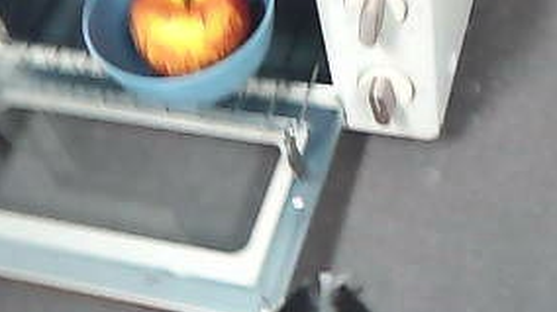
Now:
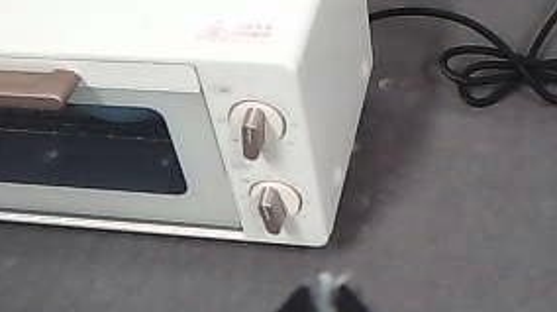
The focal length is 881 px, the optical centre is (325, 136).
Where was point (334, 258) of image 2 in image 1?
[443, 151]
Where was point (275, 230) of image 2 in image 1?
[384, 121]
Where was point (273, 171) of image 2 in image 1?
[388, 59]
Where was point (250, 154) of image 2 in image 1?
[366, 40]
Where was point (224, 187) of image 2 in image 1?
[332, 73]
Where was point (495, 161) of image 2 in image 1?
out of view
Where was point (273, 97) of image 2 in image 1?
out of view
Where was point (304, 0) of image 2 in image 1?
out of view
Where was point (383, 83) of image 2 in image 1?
out of view
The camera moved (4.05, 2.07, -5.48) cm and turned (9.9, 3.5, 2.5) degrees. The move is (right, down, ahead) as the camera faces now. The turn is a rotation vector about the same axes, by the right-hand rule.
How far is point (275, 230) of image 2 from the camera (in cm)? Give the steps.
In image 1: (384, 121)
Lens distortion: small
Without the rotation = (384, 121) rotated by (-9.9, -3.5, -2.5) degrees = (333, 273)
Shift in x = 333 - 275 = 58 px
Pixels from centre = 333 - 325 = 8 px
Depth = (focal length * move right - pixels from centre * move ahead) / shift = (881 * 4.05 - 8 * (-5.48)) / 58 = (3568.05 - (-43.84)) / 58 = 3611.89 / 58 = 62.3 cm
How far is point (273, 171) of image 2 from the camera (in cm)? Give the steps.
In image 1: (388, 59)
Lens distortion: small
Without the rotation = (388, 59) rotated by (-9.9, -3.5, -2.5) degrees = (334, 210)
Shift in x = 334 - 273 = 61 px
Pixels from centre = 334 - 325 = 9 px
Depth = (focal length * move right - pixels from centre * move ahead) / shift = (881 * 4.05 - 9 * (-5.48)) / 61 = (3568.05 - (-49.32)) / 61 = 3617.37 / 61 = 59.3 cm
